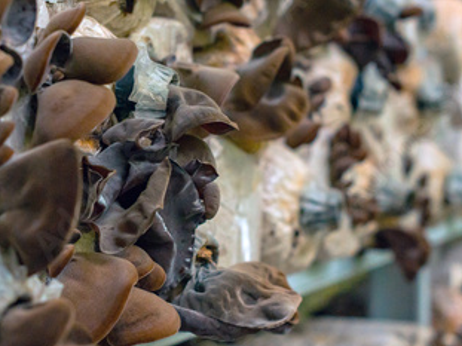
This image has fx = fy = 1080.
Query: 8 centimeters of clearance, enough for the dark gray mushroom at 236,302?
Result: yes
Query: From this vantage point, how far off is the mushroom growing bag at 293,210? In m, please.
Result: Estimated at 0.800 meters.
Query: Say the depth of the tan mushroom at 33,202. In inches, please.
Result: 19.7 inches, roughly.
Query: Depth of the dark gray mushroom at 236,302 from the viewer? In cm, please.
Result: It's roughly 60.7 centimeters from the lens.
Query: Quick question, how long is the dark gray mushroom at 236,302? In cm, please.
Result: Approximately 7.1 centimeters.
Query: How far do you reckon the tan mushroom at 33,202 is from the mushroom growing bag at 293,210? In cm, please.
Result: ~34.1 centimeters
